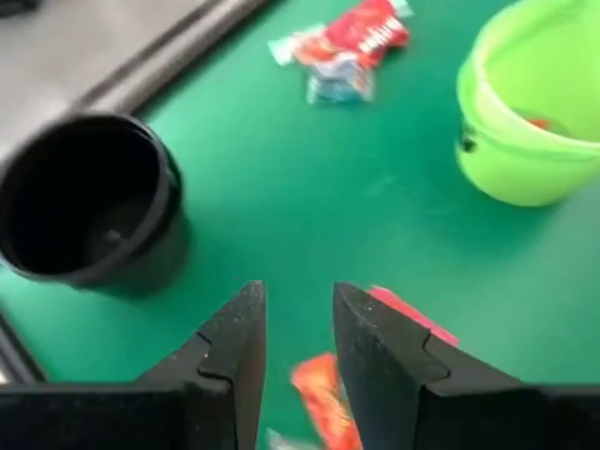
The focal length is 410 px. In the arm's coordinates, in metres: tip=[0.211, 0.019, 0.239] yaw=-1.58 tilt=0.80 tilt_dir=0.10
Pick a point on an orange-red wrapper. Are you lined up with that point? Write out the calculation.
Orange-red wrapper: pixel (320, 390)
Going straight down, the gripper lands at: (310, 380)
Offset right in the picture ≈ 0.008 m
Offset up in the picture ≈ -0.008 m
Picture right, in the arm's axes = (cos(yaw), sin(yaw)) = (cos(-1.58), sin(-1.58)) = (-0.009, -1.000)
Picture up, in the arm's axes = (-sin(yaw), cos(yaw)) = (1.000, -0.009)
Move = offset right × picture right + offset up × picture up = 0.008 × (-0.009, -1.000) + (-0.008) × (1.000, -0.009) = (-0.008, -0.008) m
Target = tip + move = (0.211, 0.019) + (-0.008, -0.008) = (0.203, 0.011) m
Length of the move = √((-0.008)² + (-0.008)²) = 0.011 m
Lined up (within 0.02 m)? 0.011 < 0.02, so yes
